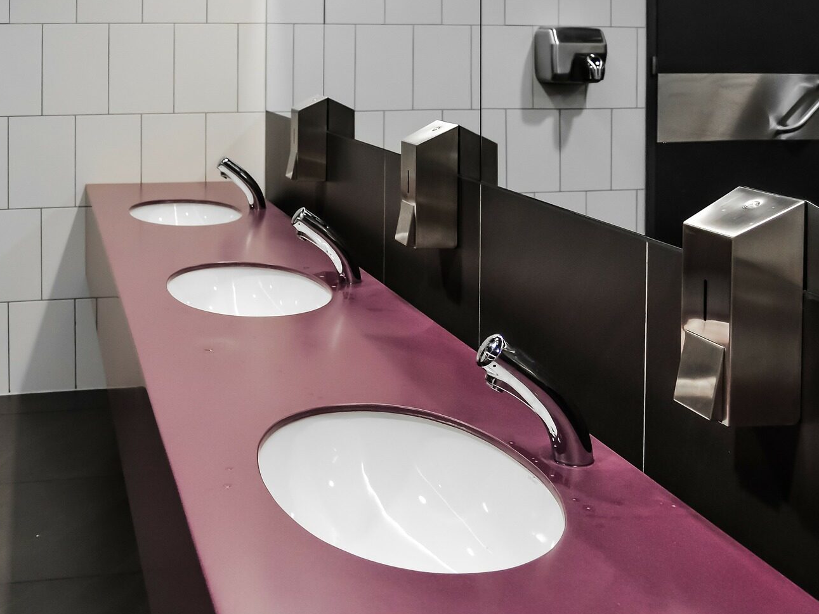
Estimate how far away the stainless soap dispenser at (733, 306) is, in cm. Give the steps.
Endpoints: (743, 187), (736, 426)
Actual span ≈ 20.7 cm
Apparent span = √((743 - 736)² + (426 - 187)²) = 239 px
Focal length ≈ 950 px
Distance = focal length × actual span / apparent span = 950 × 20.7 / 239 = 82.3 cm
